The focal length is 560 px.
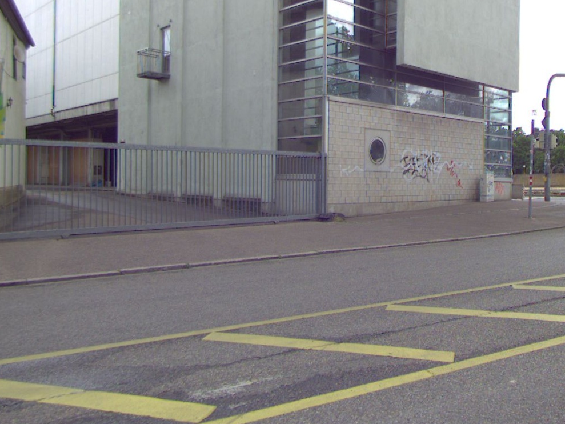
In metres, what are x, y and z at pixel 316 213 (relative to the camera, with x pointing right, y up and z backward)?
(1.07, -0.04, -16.97)

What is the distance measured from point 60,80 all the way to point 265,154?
24468mm

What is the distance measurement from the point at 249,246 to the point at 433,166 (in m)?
12.4

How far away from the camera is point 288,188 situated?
18.8 m

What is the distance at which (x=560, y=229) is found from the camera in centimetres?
1308

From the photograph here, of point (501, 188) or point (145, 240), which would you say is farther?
point (501, 188)

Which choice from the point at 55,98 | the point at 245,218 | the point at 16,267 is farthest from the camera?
the point at 55,98

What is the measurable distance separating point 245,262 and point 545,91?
2123 centimetres

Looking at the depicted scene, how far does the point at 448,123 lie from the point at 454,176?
208 centimetres

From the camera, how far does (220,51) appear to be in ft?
69.4

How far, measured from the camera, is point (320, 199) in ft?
56.7

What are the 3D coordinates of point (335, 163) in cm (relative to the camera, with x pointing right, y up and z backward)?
(170, 151, -1783)

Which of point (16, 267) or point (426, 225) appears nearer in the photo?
point (16, 267)

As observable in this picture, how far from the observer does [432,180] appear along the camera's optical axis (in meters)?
21.4

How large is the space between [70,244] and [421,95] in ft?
48.4

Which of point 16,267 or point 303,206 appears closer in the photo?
point 16,267

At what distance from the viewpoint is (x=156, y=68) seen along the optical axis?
2408cm

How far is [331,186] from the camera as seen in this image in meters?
17.7

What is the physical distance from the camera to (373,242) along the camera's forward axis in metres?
11.8

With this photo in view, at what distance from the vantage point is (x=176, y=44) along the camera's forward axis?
2350 centimetres

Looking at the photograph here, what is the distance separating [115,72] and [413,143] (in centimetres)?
1554

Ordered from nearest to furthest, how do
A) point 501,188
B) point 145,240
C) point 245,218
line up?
1. point 145,240
2. point 245,218
3. point 501,188

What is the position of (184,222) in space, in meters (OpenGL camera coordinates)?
(-2.40, -0.22, -14.27)
